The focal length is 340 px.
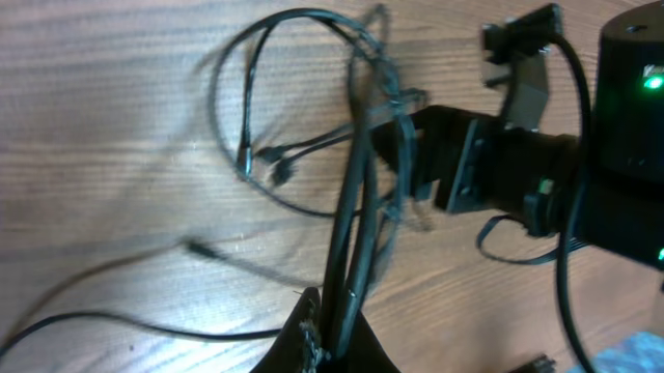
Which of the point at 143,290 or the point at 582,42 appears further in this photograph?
the point at 582,42

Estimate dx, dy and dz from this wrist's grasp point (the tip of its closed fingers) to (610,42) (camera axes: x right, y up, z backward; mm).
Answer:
(113, 92, -40)

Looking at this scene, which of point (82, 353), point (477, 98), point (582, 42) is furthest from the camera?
point (582, 42)

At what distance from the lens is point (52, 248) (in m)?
0.238

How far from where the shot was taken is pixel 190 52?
259 mm

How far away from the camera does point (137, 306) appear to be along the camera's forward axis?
0.884 ft

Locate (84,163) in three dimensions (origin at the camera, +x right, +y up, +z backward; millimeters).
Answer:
(-179, 17, -239)

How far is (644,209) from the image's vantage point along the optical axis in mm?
154

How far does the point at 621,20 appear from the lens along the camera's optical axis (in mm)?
139

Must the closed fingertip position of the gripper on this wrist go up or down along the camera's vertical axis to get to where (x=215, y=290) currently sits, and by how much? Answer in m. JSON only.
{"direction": "down", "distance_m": 0.058}

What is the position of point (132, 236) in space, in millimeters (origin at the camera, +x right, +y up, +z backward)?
(-156, -39, -260)

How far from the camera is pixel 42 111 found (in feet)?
0.737

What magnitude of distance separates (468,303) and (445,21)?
35.5cm

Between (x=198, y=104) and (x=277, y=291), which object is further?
(x=277, y=291)

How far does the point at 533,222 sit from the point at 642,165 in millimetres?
63

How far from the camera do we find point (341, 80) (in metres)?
0.320

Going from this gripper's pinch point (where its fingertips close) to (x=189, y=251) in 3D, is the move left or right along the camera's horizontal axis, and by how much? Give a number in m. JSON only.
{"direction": "left", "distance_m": 0.120}

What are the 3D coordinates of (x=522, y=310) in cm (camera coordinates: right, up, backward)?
(29.2, -19.1, -51.7)

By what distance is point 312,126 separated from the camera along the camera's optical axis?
1.030 ft

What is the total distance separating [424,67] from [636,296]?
725 millimetres

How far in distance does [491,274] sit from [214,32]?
44.6 centimetres

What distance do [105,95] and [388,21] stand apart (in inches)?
10.14

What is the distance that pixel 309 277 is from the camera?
13.27 inches

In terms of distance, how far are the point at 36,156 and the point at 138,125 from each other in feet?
0.216

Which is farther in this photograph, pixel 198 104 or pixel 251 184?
pixel 251 184

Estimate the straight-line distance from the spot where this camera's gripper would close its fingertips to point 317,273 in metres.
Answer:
0.252

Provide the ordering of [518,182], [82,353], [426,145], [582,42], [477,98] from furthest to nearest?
[582,42]
[477,98]
[82,353]
[426,145]
[518,182]
